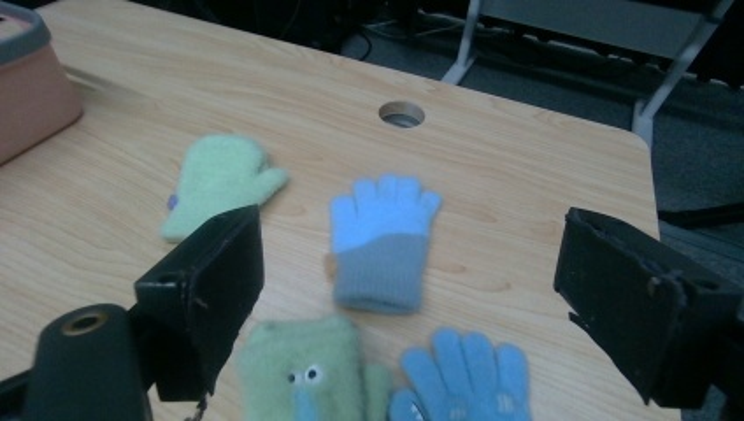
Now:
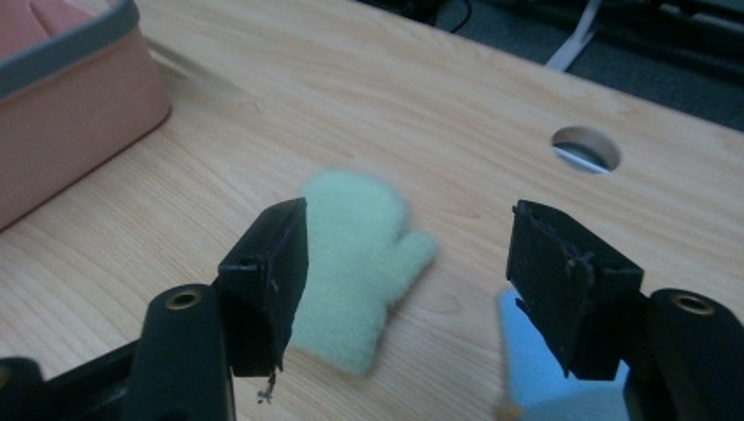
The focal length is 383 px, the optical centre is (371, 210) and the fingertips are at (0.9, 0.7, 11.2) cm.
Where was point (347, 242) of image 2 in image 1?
[222, 175]
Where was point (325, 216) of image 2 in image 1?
[206, 162]
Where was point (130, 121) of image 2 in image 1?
[47, 118]
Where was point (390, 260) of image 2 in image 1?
[252, 183]
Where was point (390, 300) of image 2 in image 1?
[251, 206]
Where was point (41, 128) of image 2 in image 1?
out of view
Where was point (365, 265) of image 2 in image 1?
[234, 187]
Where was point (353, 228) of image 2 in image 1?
[225, 167]
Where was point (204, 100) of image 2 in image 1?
[111, 104]
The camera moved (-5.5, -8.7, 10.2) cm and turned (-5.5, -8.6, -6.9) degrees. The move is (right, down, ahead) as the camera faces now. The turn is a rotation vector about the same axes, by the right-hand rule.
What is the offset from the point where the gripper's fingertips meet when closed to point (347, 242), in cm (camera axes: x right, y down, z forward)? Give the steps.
Same point in image 1: (222, 175)
Lens distortion: small
Without the rotation = (222, 175) rotated by (5.5, 8.6, 6.9) degrees = (290, 126)
Parallax in y = 126 - 242 = -116 px
Pixels from centre = 126 - 210 = -84 px
Depth = (focal length × move down - pixels from centre × move ahead) / parallax = (383 × (-8.7) - (-84) × 10.2) / (-116) = (-3332.1 - (-856.8)) / (-116) = -2475.3 / (-116) = 21.3 cm
Right of the camera = (x - centre x) × depth / focal length = (347 - 371) × 21.3 / 383 = -1.3 cm
Down from the camera = (y - centre y) × depth / focal length = (242 - 210) × 21.3 / 383 = 1.8 cm
From the fingertips = (right, down, depth) - fingertips = (-1.3, 1.8, 21.3) - (0.9, 0.7, 11.2) = (-2.2, 1.1, 10.1) cm
Would closing now pinch that exact spot? no
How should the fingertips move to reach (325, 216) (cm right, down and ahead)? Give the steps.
Same point in image 1: (206, 162)
Lens distortion: small
Without the rotation = (206, 162) rotated by (5.5, 8.6, 6.9) degrees = (277, 112)
Parallax in y = 112 - 216 = -104 px
Pixels from centre = 112 - 210 = -98 px
Depth = (focal length × move down - pixels from centre × move ahead) / parallax = (383 × (-8.7) - (-98) × 10.2) / (-104) = (-3332.1 - (-999.6)) / (-104) = -2332.5 / (-104) = 22.4 cm
Right of the camera = (x - centre x) × depth / focal length = (325 - 371) × 22.4 / 383 = -2.7 cm
Down from the camera = (y - centre y) × depth / focal length = (216 - 210) × 22.4 / 383 = 0.4 cm
From the fingertips = (right, down, depth) - fingertips = (-2.7, 0.4, 22.4) - (0.9, 0.7, 11.2) = (-3.6, -0.3, 11.2) cm
Would closing now pinch that exact spot? no
